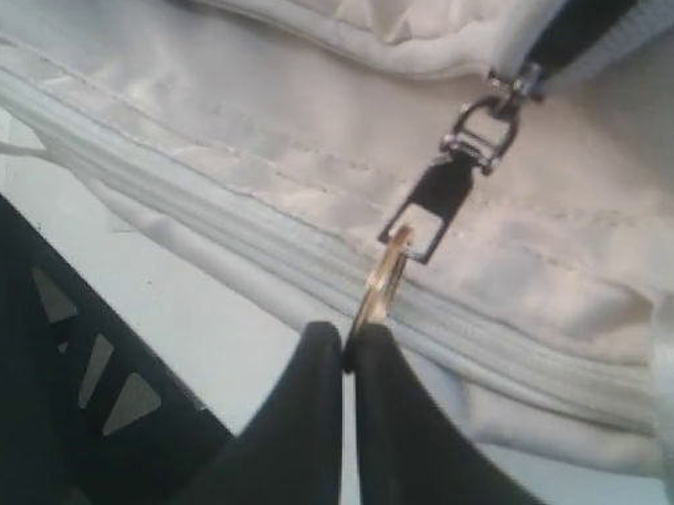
### What's the range from the camera to the spot at x=44, y=402? In centimeters, please.
37.7 cm.

### Which of the spot at x=143, y=250 or the spot at x=338, y=341 is the shorter distance from the camera?
The spot at x=338, y=341.

### What's nearer the camera in this picture, the spot at x=311, y=406 or the spot at x=11, y=450?
The spot at x=311, y=406.

### Checking: how far is the spot at x=123, y=259 from my camera right now? In centimeters, please.
33.1 cm.

### Roughly how far is the spot at x=44, y=402 from the spot at x=123, y=259 in the actual scene? In centimeters, please.
10.8 cm.

### What's the distance to the spot at x=42, y=373 from the camera position? In centimeters, please.
38.0 cm.

